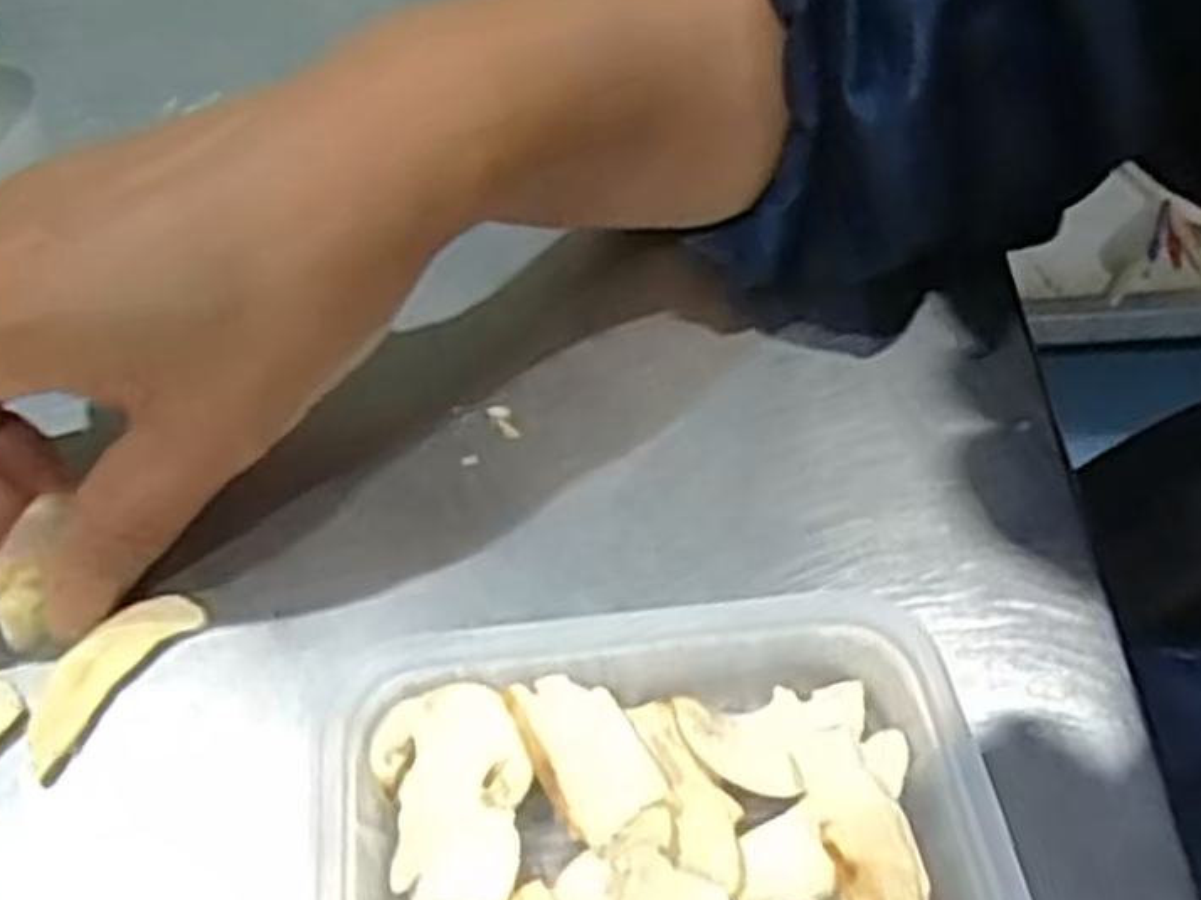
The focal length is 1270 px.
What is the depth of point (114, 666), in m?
0.279
